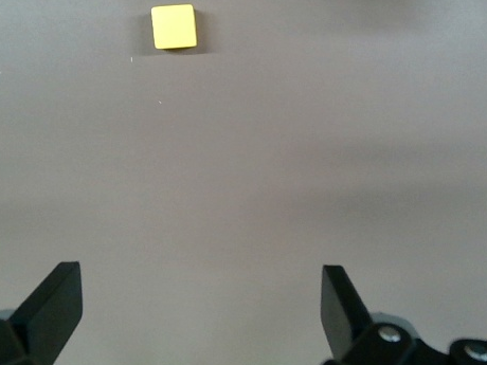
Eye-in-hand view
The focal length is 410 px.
| the yellow block left-right relation to gripper | Left |
| remaining end effector advance to the yellow block | 0.34 m |
| vertical fingertip jog to the yellow block in wrist frame | Up by 0.14 m |
